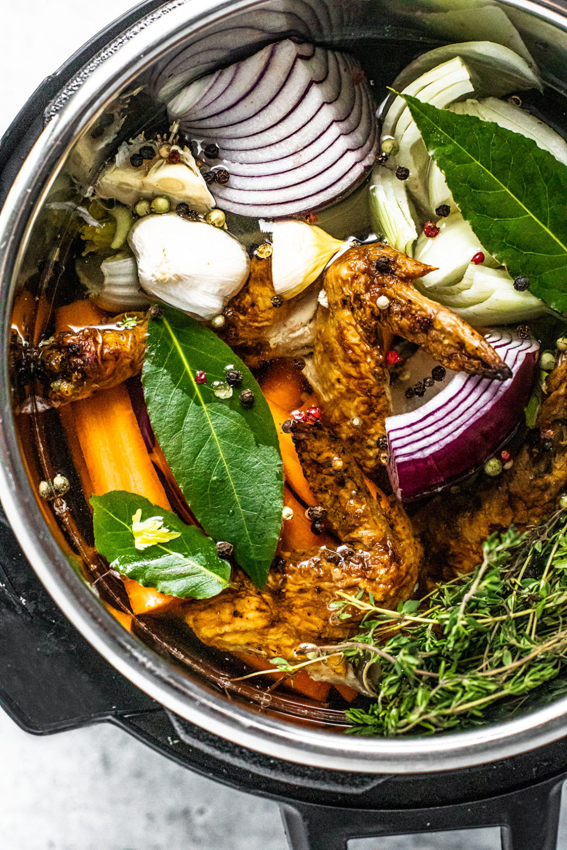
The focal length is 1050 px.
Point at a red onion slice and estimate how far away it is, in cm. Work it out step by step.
Pixel: (284, 128)
Opposite edges: (184, 132), (375, 125)
Span in the image = √((375 − 184)² + (132 − 125)²) = 191 px
Physical span ≈ 6.2 cm
Distance = focal length × physical span ÷ span in the image = 1050 × 6.2 ÷ 191 = 34.1 cm
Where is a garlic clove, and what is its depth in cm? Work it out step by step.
Pixel: (188, 263)
Opposite edges: (130, 232), (239, 289)
Span in the image = √((239 − 130)² + (289 − 232)²) = 123 px
Physical span ≈ 3.9 cm
Distance = focal length × physical span ÷ span in the image = 1050 × 3.9 ÷ 123 = 33.3 cm
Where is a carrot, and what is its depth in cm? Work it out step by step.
Pixel: (110, 448)
Opposite edges: (72, 305), (155, 609)
Span in the image = √((155 − 72)² + (609 − 305)²) = 315 px
Physical span ≈ 10.2 cm
Distance = focal length × physical span ÷ span in the image = 1050 × 10.2 ÷ 315 = 34.0 cm
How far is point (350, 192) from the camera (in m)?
0.344
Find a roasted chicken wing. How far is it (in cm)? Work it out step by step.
Pixel: (320, 569)
Opposite edges: (238, 650), (382, 497)
Span in the image = √((382 − 238)² + (650 − 497)²) = 210 px
Physical span ≈ 6.6 cm
Distance = focal length × physical span ÷ span in the image = 1050 × 6.6 ÷ 210 = 33.0 cm
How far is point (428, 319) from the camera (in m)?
0.318
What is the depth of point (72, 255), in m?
0.339
